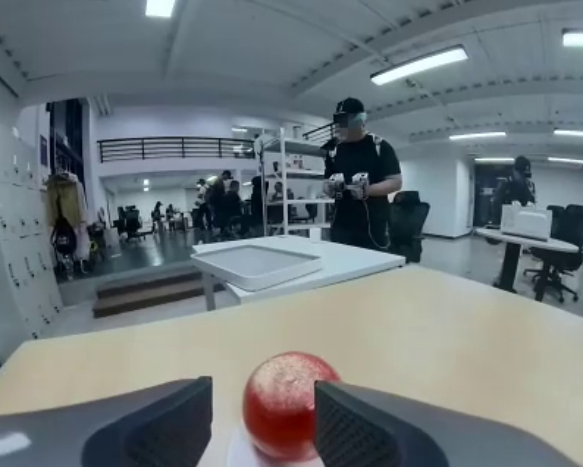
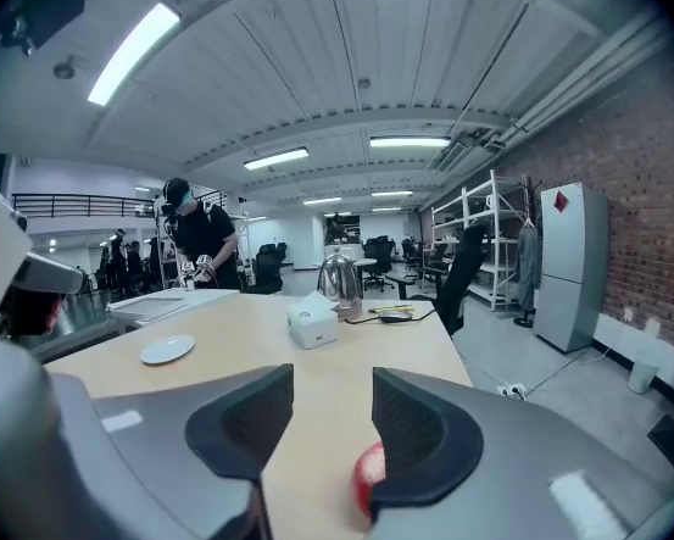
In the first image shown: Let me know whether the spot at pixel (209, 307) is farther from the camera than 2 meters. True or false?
false
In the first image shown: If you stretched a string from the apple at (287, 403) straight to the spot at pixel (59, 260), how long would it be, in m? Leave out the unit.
3.48
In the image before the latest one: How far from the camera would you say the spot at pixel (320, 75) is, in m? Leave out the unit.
2.82
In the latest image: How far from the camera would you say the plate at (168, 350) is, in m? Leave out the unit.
0.35
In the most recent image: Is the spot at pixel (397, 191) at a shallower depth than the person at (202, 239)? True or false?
false
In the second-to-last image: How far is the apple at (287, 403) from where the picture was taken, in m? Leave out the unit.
0.11
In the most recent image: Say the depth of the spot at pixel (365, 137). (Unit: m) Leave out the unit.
2.73
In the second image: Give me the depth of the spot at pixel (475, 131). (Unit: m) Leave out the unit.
2.18
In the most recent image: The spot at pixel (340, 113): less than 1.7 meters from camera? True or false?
false
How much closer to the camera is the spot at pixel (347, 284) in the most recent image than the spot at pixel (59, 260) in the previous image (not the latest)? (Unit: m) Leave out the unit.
1.39
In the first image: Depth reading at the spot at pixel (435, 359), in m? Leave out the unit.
0.23
